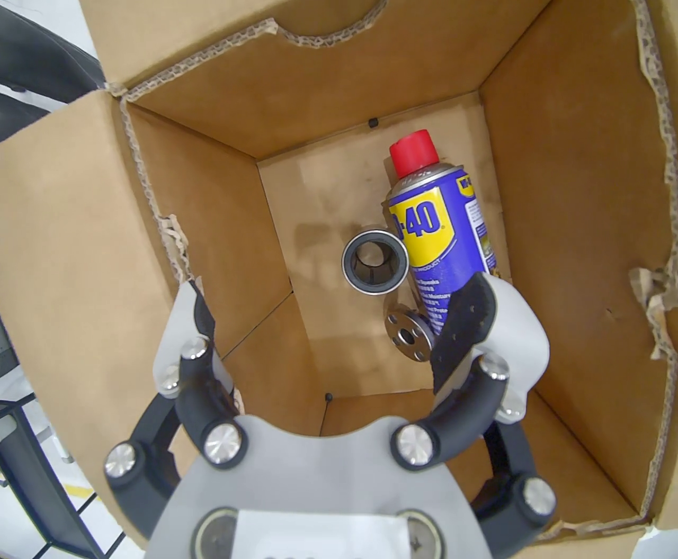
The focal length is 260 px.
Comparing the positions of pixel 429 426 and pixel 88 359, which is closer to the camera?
pixel 429 426

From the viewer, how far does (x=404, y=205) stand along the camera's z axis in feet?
0.632

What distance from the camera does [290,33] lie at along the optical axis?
10.7 centimetres

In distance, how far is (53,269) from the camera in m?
0.125

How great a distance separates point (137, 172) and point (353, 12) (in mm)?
126

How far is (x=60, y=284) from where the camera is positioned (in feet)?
0.415

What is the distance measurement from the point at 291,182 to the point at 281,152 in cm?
3.0

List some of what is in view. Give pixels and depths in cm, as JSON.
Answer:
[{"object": "box", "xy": [211, 186], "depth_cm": 17.2}, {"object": "spray can", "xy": [441, 233], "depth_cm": 18.4}]

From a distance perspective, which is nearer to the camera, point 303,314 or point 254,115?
point 254,115

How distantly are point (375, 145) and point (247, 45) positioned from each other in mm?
153

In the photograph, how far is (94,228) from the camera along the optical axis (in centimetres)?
12.0

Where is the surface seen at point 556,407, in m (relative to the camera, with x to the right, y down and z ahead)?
(0.192, 0.114, 0.200)

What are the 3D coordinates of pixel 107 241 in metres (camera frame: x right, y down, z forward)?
(-0.112, -0.016, 0.121)

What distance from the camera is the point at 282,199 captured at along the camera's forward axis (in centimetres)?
26.1

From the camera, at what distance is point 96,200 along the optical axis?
117 millimetres

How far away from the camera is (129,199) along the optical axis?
0.118m

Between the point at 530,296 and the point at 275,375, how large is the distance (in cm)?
23.0

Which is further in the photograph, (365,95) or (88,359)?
(365,95)
